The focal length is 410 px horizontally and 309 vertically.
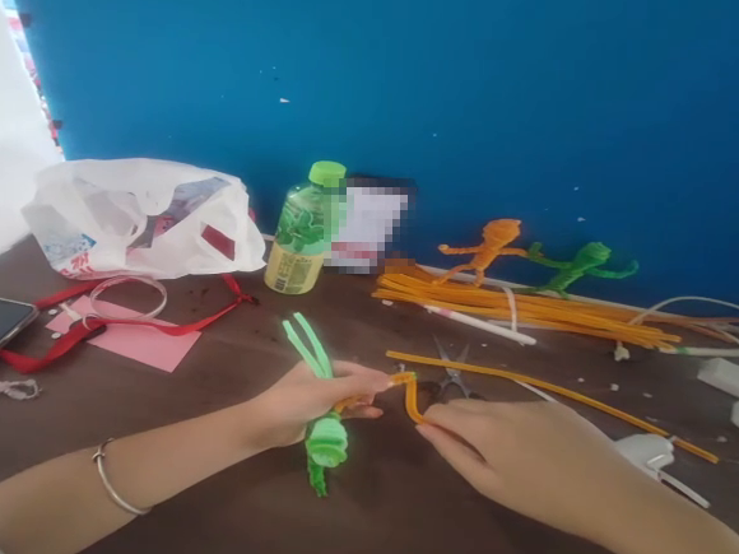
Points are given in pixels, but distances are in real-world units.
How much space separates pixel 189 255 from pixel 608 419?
0.45 metres

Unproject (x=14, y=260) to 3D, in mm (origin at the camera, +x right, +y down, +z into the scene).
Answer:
(-420, -23, 394)

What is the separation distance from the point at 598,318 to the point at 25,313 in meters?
0.64

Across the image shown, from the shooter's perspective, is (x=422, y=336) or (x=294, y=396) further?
(x=422, y=336)

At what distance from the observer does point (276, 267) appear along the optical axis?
0.45 metres

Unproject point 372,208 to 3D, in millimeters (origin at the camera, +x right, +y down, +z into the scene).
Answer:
(3, -110, 510)

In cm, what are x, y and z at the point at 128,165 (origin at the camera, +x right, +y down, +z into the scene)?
(-22.5, -14.2, 33.5)

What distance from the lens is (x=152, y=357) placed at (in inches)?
14.26

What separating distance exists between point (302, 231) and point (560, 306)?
0.36 meters

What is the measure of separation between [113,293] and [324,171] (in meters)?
0.29

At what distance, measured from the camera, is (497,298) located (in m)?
0.57

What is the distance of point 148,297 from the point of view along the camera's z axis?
41.4cm

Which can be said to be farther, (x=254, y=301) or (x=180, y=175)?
(x=254, y=301)

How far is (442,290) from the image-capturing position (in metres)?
0.55

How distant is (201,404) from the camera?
0.35 metres

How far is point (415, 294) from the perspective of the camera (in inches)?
21.17

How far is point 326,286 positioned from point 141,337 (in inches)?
9.10

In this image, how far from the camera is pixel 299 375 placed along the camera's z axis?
1.127ft

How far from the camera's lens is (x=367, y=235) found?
1.684 feet

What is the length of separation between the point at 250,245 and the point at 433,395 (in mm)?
260
